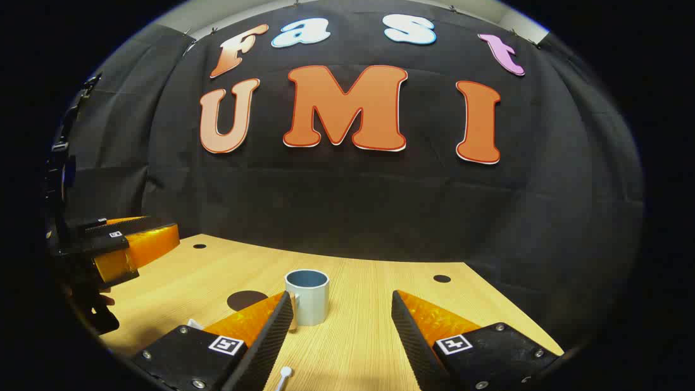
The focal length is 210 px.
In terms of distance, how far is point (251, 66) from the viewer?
0.510m

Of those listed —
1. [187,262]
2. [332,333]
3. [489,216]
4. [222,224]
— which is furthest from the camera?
[222,224]

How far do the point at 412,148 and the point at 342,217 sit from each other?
30.8 cm

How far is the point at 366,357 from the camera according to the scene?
0.200m

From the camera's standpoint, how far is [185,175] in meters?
0.658

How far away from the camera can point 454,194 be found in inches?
21.41

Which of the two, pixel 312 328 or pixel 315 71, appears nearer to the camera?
pixel 312 328

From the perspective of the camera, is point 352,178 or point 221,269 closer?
point 221,269

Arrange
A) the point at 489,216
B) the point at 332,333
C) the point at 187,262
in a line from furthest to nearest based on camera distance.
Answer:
1. the point at 489,216
2. the point at 187,262
3. the point at 332,333

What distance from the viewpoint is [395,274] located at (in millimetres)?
522

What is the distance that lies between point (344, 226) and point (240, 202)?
14.85 inches

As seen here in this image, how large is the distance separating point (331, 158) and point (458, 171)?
370 millimetres

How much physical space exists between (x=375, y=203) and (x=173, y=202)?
0.820 m

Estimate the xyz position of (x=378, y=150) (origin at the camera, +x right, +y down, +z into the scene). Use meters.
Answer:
(0.084, -0.141, 0.543)

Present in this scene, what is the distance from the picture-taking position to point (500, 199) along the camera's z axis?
52.0 cm

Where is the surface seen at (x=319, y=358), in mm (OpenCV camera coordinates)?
(-35, 251, 190)

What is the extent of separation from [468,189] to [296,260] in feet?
1.894

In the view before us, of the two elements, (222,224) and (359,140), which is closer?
(359,140)

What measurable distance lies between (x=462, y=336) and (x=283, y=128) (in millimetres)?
631

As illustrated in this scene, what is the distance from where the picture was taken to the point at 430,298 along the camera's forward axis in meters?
0.380

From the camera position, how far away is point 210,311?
242 mm

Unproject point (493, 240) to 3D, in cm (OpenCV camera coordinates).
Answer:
(50.4, 16.2, 55.2)

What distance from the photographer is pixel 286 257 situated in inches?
23.78
